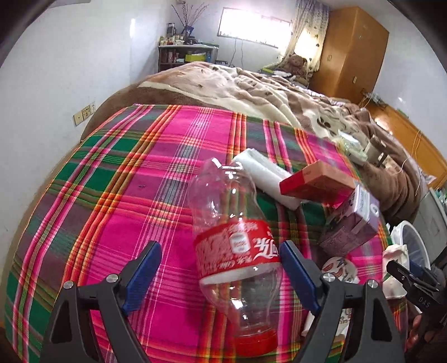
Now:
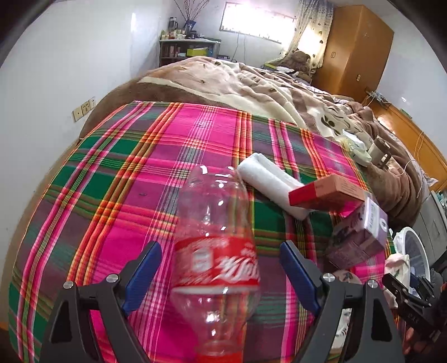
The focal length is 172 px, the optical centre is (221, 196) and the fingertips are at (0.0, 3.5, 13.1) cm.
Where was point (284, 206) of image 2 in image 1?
[276, 196]
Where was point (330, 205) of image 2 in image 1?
[321, 194]
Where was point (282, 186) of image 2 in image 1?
[273, 178]
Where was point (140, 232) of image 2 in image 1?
[139, 219]
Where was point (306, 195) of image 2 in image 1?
[295, 182]
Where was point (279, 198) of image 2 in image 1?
[271, 189]
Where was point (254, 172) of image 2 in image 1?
[247, 165]
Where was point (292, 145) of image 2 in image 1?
[285, 143]
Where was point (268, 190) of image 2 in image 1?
[260, 182]
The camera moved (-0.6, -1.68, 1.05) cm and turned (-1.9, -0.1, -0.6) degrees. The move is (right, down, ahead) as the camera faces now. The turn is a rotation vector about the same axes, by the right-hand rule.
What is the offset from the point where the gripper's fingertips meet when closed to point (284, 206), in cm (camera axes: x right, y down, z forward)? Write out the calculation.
In image 1: (276, 196)
Lens distortion: small
Corrected for the turn = (276, 196) rotated by (1.9, 0.1, 0.6) degrees = (276, 191)
Disparity in y = 191 − 206 = -15 px
Pixels from centre = 191 − 196 = -5 px
Depth = (focal length × move down − pixels from centre × move ahead) ÷ disparity = (172 × (-1.68) − (-5) × 1.05) ÷ (-15) = (-288.96 − (-5.25)) ÷ (-15) = -283.71 ÷ (-15) = 18.9 cm
Right of the camera ≈ 7.2 cm
Down from the camera ≈ 1.2 cm
From the fingertips = (right, down, depth) − fingertips = (7.2, 1.2, 18.9) − (0.0, 3.5, 13.1) = (7.2, -2.3, 5.8) cm
Between the fingers? no
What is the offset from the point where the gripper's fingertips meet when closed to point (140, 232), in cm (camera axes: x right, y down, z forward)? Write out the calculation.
In image 1: (139, 219)
Lens distortion: small
Corrected for the turn = (139, 219) rotated by (1.9, 0.1, 0.6) degrees = (139, 212)
Disparity in y = 212 − 232 = -20 px
Pixels from centre = 212 − 196 = 16 px
Depth = (focal length × move down − pixels from centre × move ahead) ÷ disparity = (172 × (-1.68) − 16 × 1.05) ÷ (-20) = (-288.96 − 16.8) ÷ (-20) = -305.76 ÷ (-20) = 15.3 cm
Right of the camera ≈ -7.9 cm
Down from the camera ≈ 3.5 cm
From the fingertips = (right, down, depth) − fingertips = (-7.9, 3.5, 15.3) − (0.0, 3.5, 13.1) = (-7.9, 0.0, 2.2) cm
Between the fingers? no
